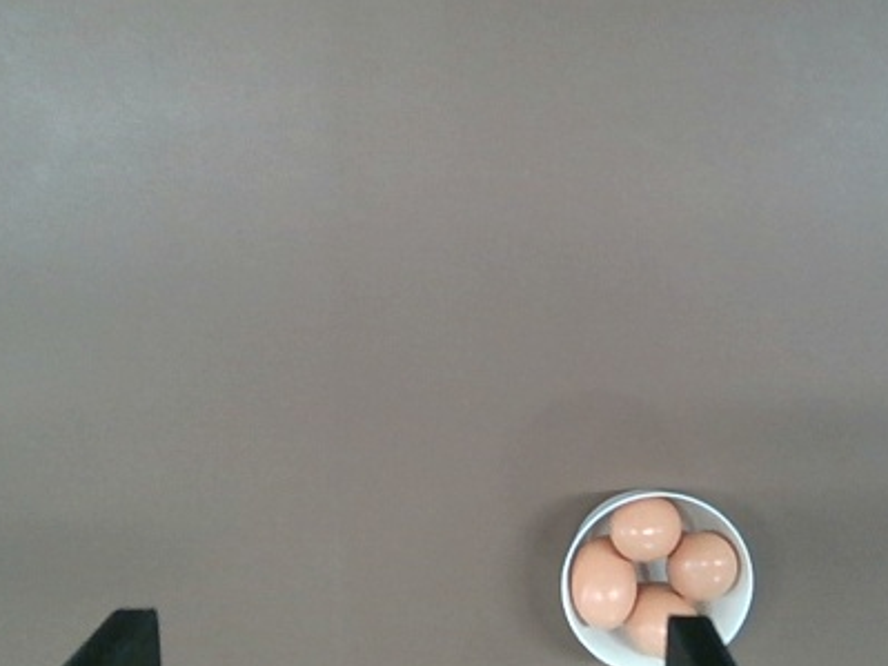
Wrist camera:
- If a level laser beam moves upward across the image from its bottom, which of the orange-brown egg at <646, 627> or the top egg at <646, 526> does it cross first?
- The orange-brown egg
- Suppose a half-photo thumbnail must include the top egg at <646, 526>. Which half, right or left, should it show?
- Right
